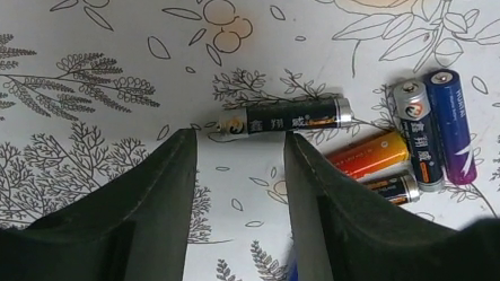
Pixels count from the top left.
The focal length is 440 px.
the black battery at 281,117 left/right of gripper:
right
